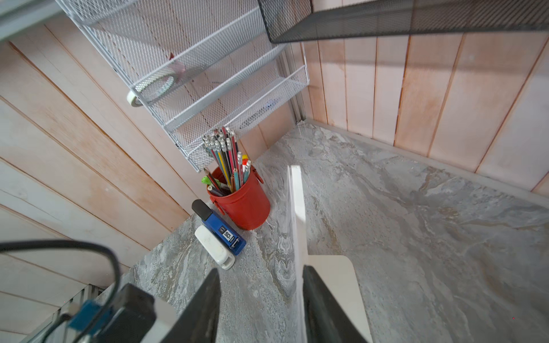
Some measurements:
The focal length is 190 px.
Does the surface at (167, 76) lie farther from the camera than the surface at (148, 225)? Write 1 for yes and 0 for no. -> 0
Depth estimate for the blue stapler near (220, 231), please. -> 390 millimetres
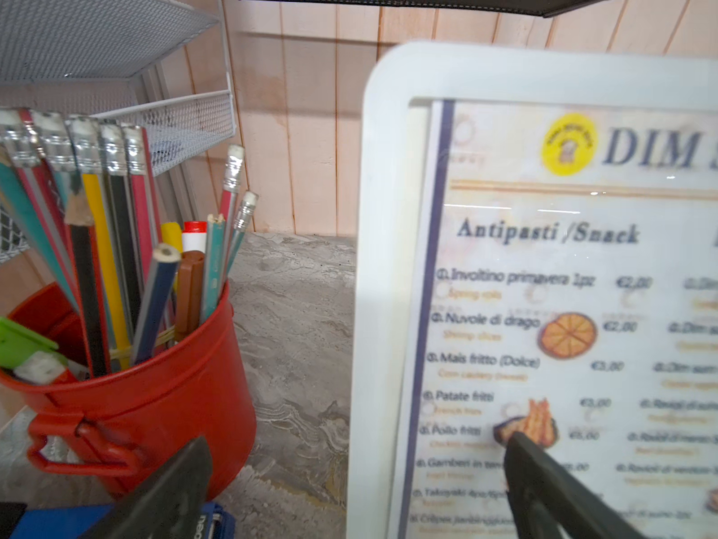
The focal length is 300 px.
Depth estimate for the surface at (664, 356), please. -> 88 millimetres
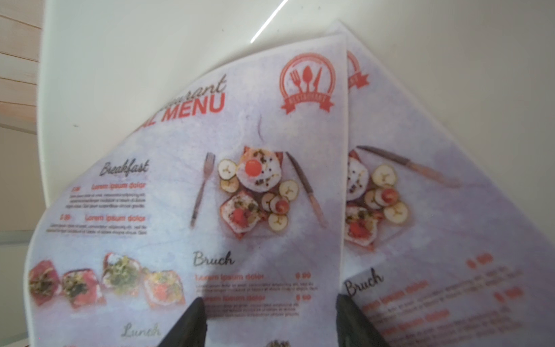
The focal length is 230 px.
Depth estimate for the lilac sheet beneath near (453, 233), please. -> 73 millimetres
